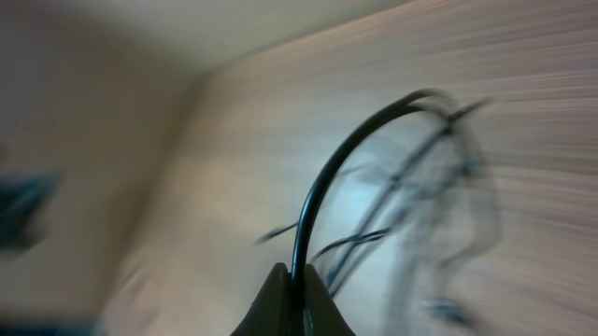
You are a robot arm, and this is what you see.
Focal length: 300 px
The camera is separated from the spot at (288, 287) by 8.0 cm.
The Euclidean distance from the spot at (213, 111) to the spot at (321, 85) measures 36.4 cm.
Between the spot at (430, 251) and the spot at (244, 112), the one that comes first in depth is the spot at (430, 251).
